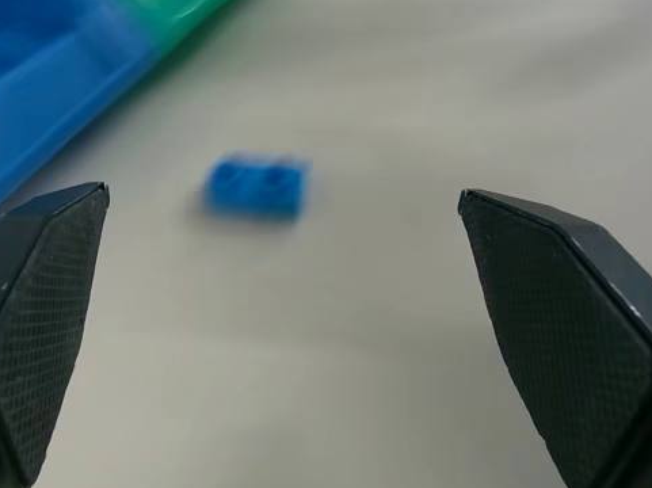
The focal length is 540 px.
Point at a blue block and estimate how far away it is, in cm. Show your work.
Pixel: (258, 183)
Opposite edges: (205, 182), (305, 191)
Apparent span = √((305 - 205)² + (191 - 182)²) = 100 px
True span ≈ 3.4 cm
Depth = focal length × true span / apparent span = 540 × 3.4 / 100 = 18.4 cm
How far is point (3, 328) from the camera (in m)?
0.060
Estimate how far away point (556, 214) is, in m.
0.081
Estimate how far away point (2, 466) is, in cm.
6.3
